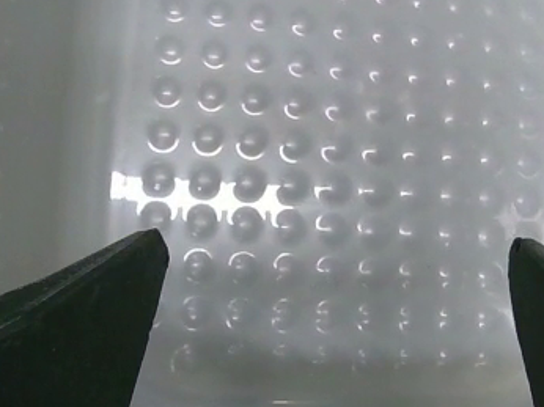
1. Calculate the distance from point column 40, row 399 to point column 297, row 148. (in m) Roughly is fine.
0.21 meters
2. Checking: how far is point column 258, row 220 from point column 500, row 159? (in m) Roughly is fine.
0.13 meters
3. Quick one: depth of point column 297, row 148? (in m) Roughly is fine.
0.29 meters
